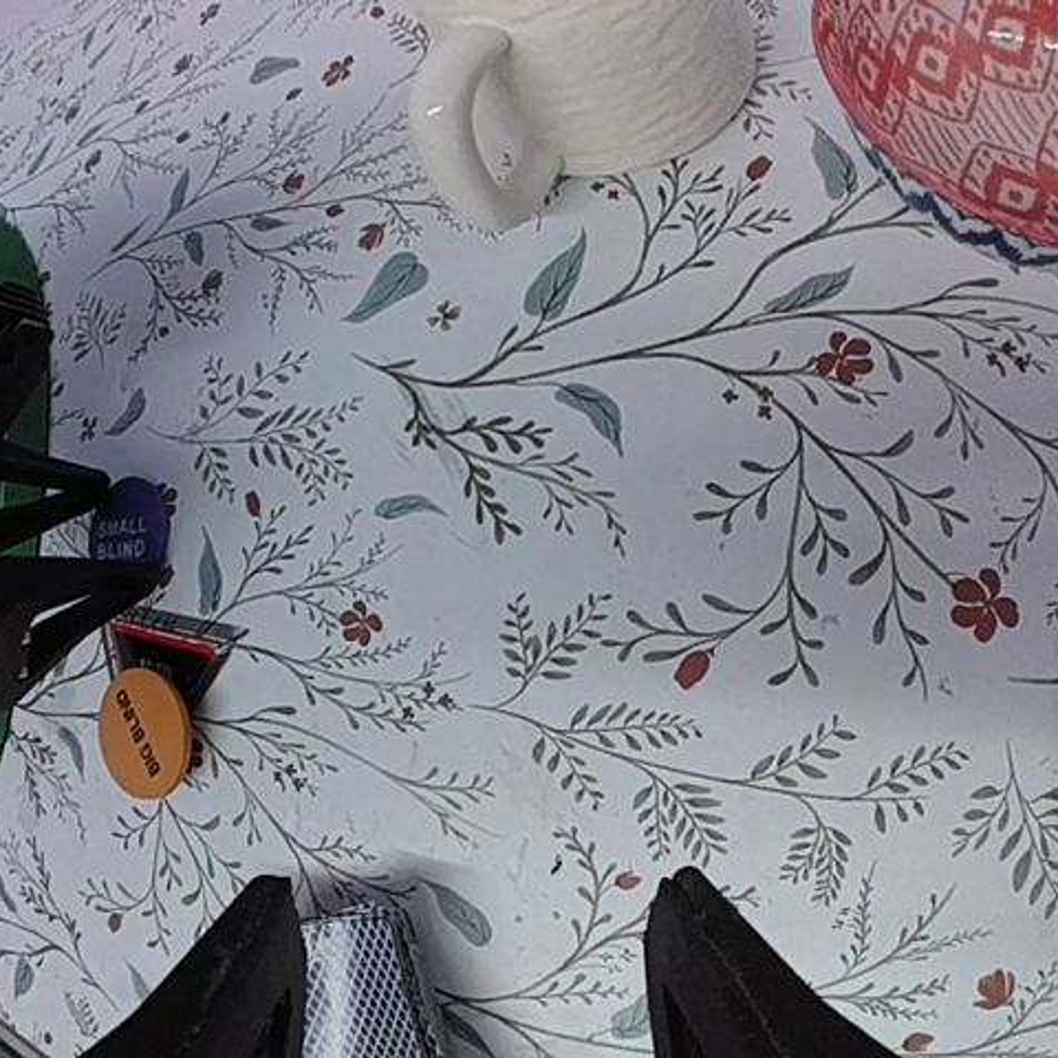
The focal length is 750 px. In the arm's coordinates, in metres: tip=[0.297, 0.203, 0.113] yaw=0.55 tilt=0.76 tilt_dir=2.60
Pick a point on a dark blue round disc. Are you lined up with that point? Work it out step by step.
Dark blue round disc: at (131, 530)
Going straight down, the gripper lands at: (634, 795)
Gap right in the image: about -0.189 m
Gap up in the image: about 0.091 m
Image right, in the arm's axes = (cos(yaw), sin(yaw)) = (cos(0.55), sin(0.55)) = (0.853, 0.523)
Image up, in the arm's axes = (-sin(yaw), cos(yaw)) = (-0.523, 0.853)
Move = gap right * image right + gap up * image up = -0.189 * (0.853, 0.523) + 0.091 * (-0.523, 0.853) = (-0.209, -0.021) m
New position = tip + move = (0.297, 0.203) + (-0.209, -0.021) = (0.088, 0.182) m
Length of the move = sqrt((-0.209)^2 + (-0.021)^2) = 0.210 m
Lined up (within 0.02 m)? 0.210 >= 0.02, so no
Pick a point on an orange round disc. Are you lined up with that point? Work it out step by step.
Orange round disc: at (144, 721)
Going straight down, the gripper lands at: (634, 795)
Gap right in the image: about -0.167 m
Gap up in the image: about 0.018 m
Image right, in the arm's axes = (cos(yaw), sin(yaw)) = (cos(0.55), sin(0.55)) = (0.853, 0.523)
Image up, in the arm's axes = (-sin(yaw), cos(yaw)) = (-0.523, 0.853)
Move = gap right * image right + gap up * image up = -0.167 * (0.853, 0.523) + 0.018 * (-0.523, 0.853) = (-0.152, -0.072) m
New position = tip + move = (0.297, 0.203) + (-0.152, -0.072) = (0.145, 0.131) m
Length of the move = sqrt((-0.152)^2 + (-0.072)^2) = 0.168 m
Lined up (within 0.02 m)? 0.168 >= 0.02, so no
